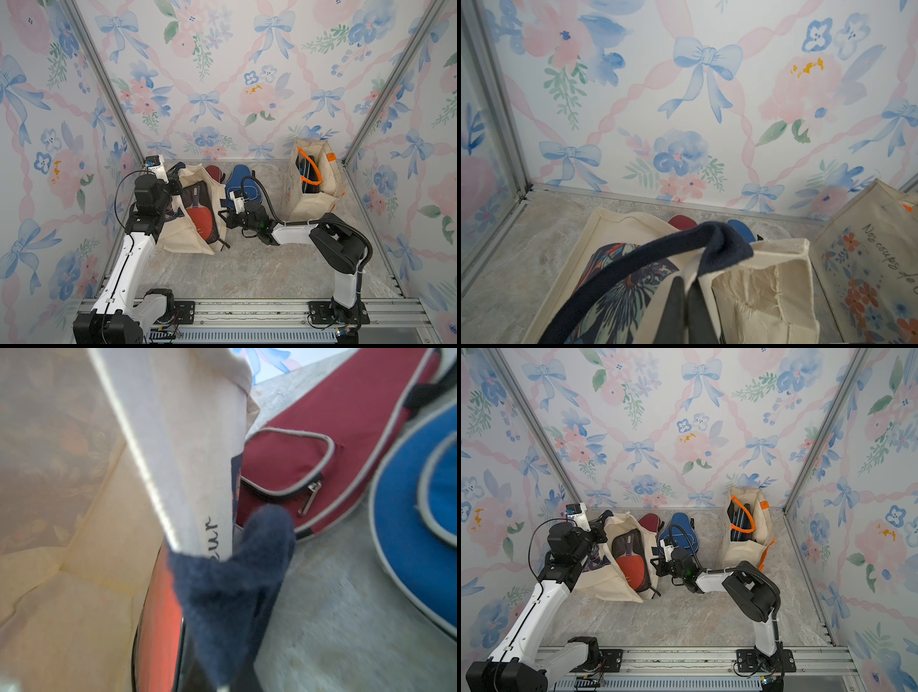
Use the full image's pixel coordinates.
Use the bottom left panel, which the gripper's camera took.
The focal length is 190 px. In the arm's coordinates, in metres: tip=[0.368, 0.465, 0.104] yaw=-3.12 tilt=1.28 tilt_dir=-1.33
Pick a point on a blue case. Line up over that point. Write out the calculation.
Blue case: pixel (454, 497)
Where the gripper would land: (294, 658)
Gap right in the picture ≈ 0.122 m
Gap up in the picture ≈ 0.055 m
Picture right, in the arm's axes = (cos(yaw), sin(yaw)) = (cos(-3.12), sin(-3.12)) = (-1.000, -0.022)
Picture up, in the arm's axes = (-sin(yaw), cos(yaw)) = (0.022, -1.000)
Move = gap right × picture right + gap up × picture up = 0.122 × (-1.000, -0.022) + 0.055 × (0.022, -1.000) = (-0.121, -0.058) m
Goal = tip + move = (0.368, 0.465) + (-0.121, -0.058) = (0.247, 0.407) m
Length of the move = √((-0.121)² + (-0.058)²) = 0.134 m
Lined up before the move (within 0.02 m)? 0.134 ≥ 0.02, so no
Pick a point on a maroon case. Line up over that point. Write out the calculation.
Maroon case: pixel (320, 437)
Where the gripper would land: (294, 658)
Gap right in the picture ≈ 0.082 m
Gap up in the picture ≈ 0.148 m
Picture right, in the arm's axes = (cos(yaw), sin(yaw)) = (cos(-3.12), sin(-3.12)) = (-1.000, -0.022)
Picture up, in the arm's axes = (-sin(yaw), cos(yaw)) = (0.022, -1.000)
Move = gap right × picture right + gap up × picture up = 0.082 × (-1.000, -0.022) + 0.148 × (0.022, -1.000) = (-0.079, -0.150) m
Goal = tip + move = (0.368, 0.465) + (-0.079, -0.150) = (0.289, 0.315) m
Length of the move = √((-0.079)² + (-0.150)²) = 0.170 m
Lined up before the move (within 0.02 m)? 0.170 ≥ 0.02, so no
